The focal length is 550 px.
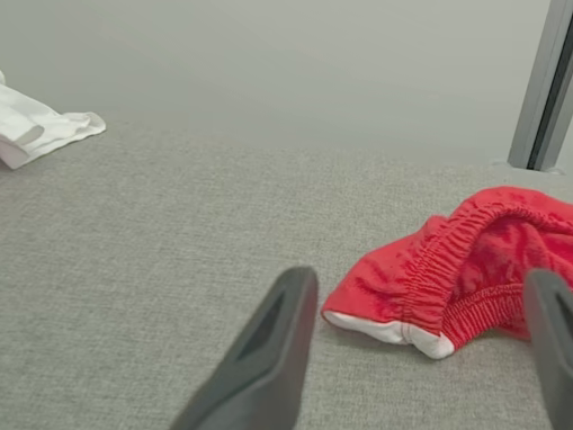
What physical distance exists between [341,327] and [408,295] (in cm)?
3.1

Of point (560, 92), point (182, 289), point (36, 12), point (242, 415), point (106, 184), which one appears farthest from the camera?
point (36, 12)

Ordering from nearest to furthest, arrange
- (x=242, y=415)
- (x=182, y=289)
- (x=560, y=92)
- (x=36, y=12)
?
(x=242, y=415) → (x=182, y=289) → (x=560, y=92) → (x=36, y=12)

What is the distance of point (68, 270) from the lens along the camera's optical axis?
0.280 m

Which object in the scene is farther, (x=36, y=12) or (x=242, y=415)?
(x=36, y=12)

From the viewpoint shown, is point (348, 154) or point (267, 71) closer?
point (348, 154)

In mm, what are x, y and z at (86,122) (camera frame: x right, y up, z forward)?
(-134, 64, 434)

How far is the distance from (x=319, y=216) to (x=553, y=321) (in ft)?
0.805

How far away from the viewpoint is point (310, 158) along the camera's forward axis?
1.333ft

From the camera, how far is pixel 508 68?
64.4cm

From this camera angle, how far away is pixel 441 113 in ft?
2.261

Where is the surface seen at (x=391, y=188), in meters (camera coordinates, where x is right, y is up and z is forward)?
(0.068, 0.018, 0.362)

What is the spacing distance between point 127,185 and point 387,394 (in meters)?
0.214

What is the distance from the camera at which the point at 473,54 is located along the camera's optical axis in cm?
64.6

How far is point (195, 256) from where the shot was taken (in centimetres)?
28.8

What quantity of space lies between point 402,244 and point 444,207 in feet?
0.363

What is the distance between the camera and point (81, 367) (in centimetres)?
22.8

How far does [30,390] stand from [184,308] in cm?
6.1

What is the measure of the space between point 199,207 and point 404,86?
0.429 metres

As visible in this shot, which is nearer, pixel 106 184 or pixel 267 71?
pixel 106 184

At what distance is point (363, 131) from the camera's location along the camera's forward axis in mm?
721

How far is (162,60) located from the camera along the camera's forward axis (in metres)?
0.731

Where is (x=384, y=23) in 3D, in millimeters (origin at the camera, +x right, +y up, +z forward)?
(114, 226, 652)
